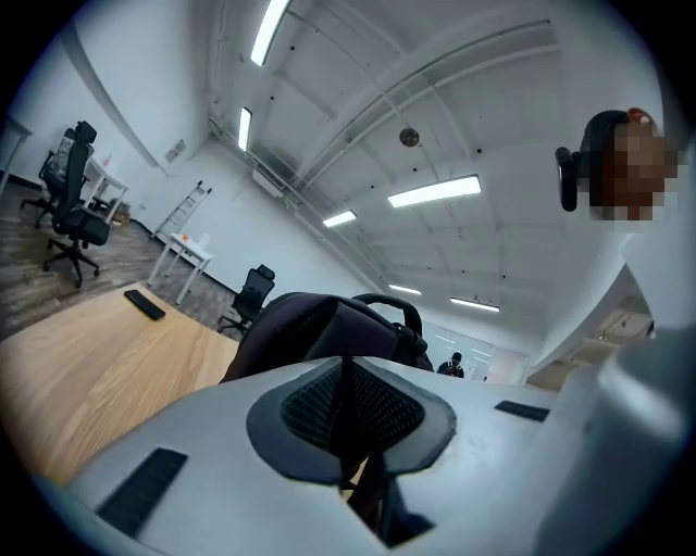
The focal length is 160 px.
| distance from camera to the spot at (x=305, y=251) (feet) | 16.1 |
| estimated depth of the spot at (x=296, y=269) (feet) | 15.8 |
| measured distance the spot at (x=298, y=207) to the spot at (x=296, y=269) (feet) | 5.9 |
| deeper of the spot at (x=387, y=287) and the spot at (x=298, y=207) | spot at (x=387, y=287) |
